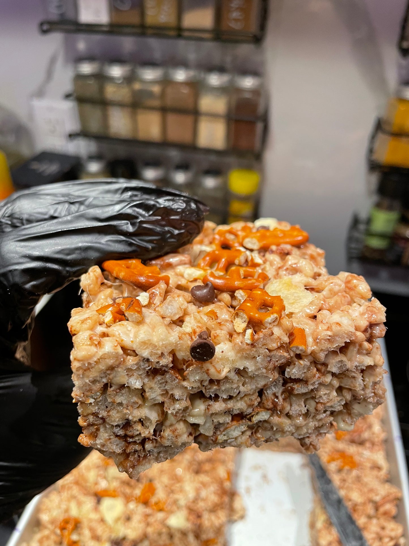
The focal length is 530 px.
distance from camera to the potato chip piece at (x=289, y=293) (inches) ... 6.2
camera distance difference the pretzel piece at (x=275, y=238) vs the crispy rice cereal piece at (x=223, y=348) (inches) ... 1.6
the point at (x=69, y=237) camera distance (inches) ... 7.0
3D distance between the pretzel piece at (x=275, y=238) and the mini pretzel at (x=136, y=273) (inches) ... 2.0
